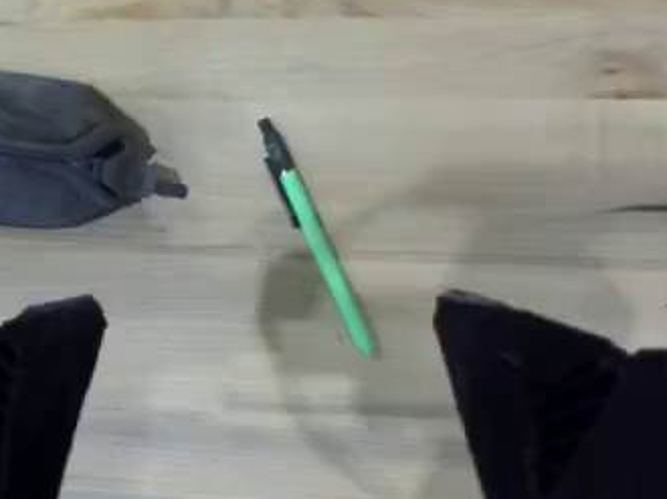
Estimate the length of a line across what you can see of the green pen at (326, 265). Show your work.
Physical size ≈ 14.6 cm
Edge pixels: (260, 122), (369, 357)
Apparent size = √((369 − 260)² + (357 − 122)²) = 259 px
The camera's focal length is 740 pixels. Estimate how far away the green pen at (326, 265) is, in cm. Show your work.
Distance from the camera = focal length × physical size / apparent size = 740 × 14.6 / 259 = 41.7 cm
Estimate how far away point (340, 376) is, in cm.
42.4
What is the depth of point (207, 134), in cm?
42.9
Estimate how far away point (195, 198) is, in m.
0.432
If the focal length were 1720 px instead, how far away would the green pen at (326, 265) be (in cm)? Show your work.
Distance from the camera = focal length × physical size / apparent size = 1720 × 14.6 / 259 = 97.0 cm
